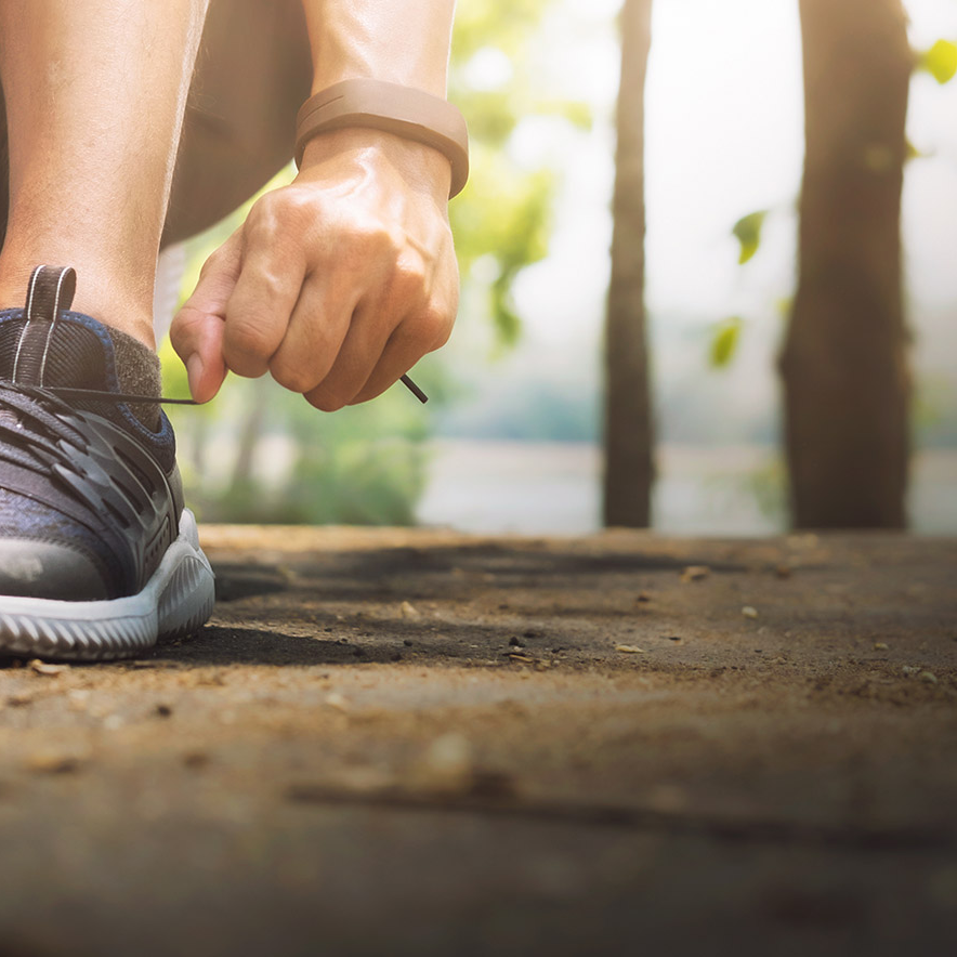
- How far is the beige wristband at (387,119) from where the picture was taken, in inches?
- 25.8 in.
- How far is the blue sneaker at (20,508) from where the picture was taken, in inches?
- 21.9 in.
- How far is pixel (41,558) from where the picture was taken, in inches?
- 21.4 in.
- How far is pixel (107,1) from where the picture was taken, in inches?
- 25.5 in.
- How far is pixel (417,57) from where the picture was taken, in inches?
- 27.4 in.
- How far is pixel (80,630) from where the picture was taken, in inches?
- 21.5 in.
